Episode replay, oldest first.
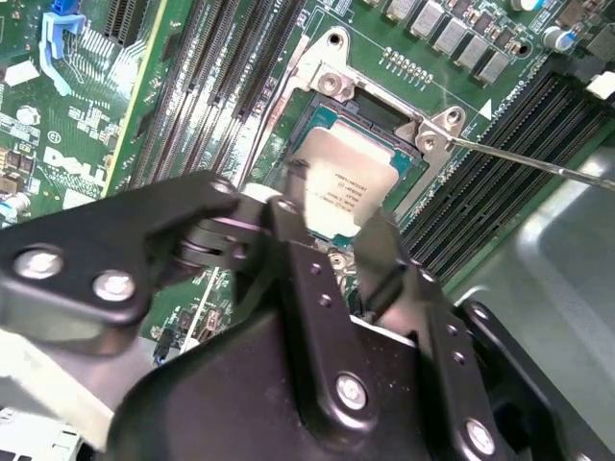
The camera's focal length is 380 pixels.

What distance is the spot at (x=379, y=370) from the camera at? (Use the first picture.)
81 millimeters
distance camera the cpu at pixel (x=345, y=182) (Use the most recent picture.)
159 millimeters
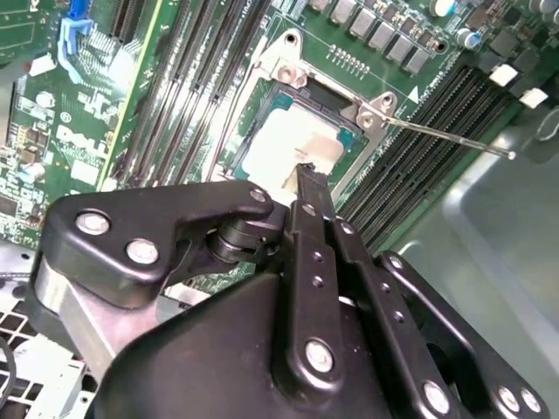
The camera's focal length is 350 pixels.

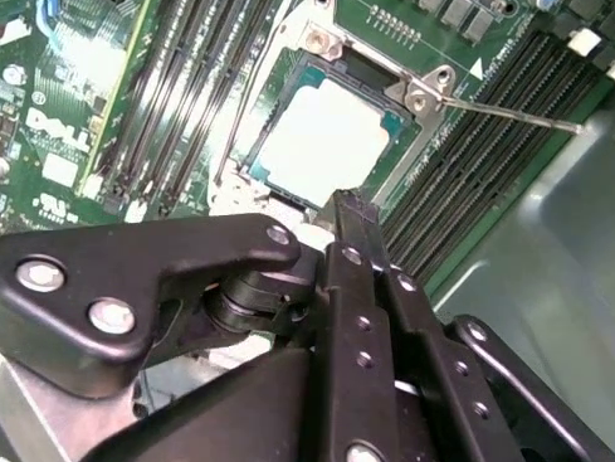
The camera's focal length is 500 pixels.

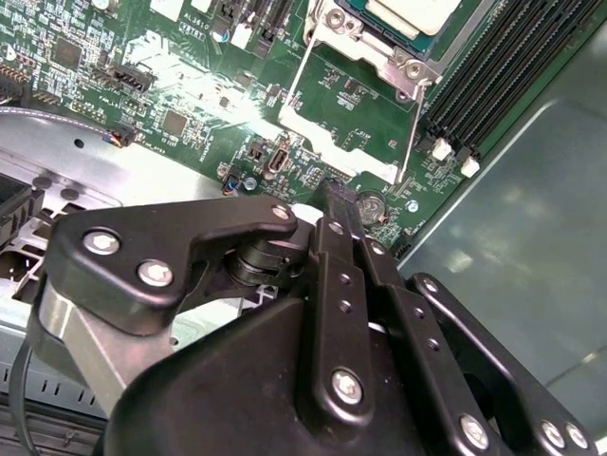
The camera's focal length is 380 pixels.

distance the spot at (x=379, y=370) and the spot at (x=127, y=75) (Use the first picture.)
136 millimeters
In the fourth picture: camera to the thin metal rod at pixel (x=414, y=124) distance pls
203 millimeters
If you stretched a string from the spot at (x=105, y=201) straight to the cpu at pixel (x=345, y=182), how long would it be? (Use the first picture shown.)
98 millimeters
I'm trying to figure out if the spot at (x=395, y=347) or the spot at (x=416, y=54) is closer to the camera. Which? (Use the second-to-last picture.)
the spot at (x=395, y=347)
